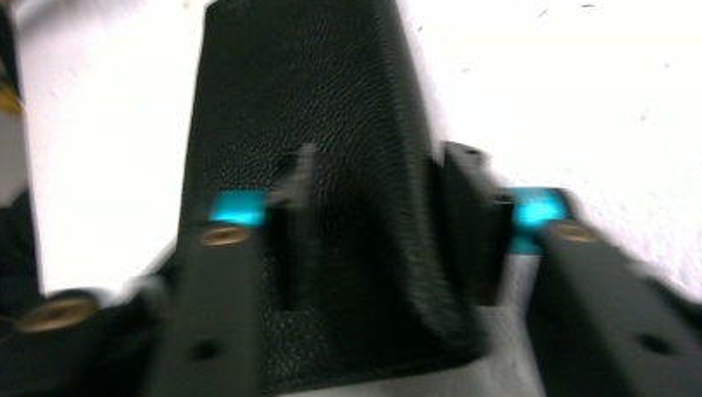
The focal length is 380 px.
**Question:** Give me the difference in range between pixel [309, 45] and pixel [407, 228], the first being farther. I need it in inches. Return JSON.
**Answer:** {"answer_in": 1.9}

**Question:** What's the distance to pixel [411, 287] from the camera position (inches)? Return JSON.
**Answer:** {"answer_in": 3.5}

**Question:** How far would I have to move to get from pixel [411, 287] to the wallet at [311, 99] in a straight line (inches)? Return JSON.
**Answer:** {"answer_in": 2.8}

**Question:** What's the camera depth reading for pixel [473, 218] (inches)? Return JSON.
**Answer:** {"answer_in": 3.2}

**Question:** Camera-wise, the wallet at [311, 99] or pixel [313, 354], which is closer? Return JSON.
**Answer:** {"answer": "pixel [313, 354]"}

